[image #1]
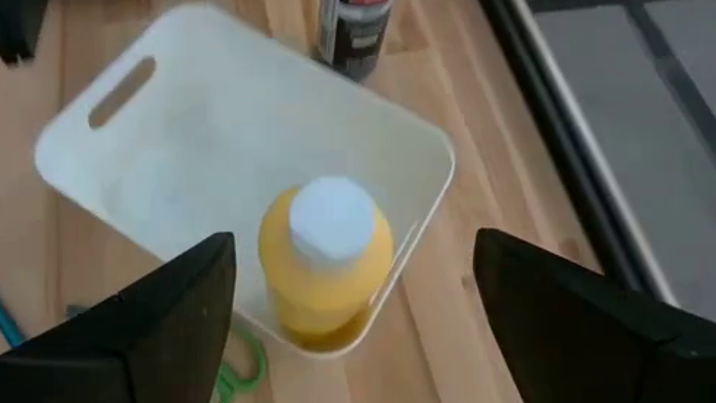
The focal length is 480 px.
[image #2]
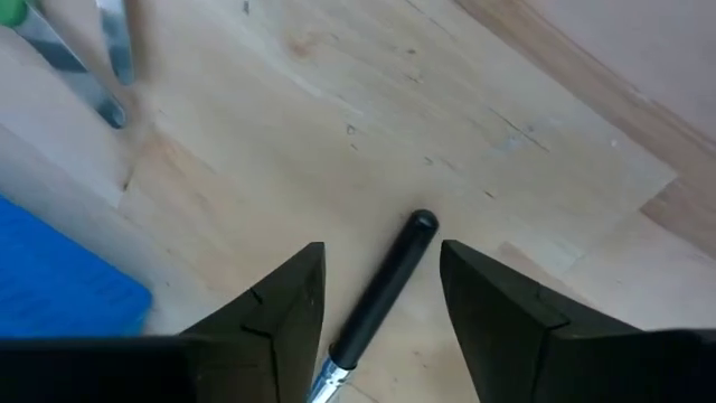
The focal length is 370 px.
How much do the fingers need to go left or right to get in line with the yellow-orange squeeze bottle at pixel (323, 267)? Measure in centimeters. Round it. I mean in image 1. left: 1 centimeter
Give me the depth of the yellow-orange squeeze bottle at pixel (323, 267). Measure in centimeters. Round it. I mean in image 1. 16 centimeters
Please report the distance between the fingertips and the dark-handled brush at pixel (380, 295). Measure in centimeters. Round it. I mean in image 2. 2 centimeters
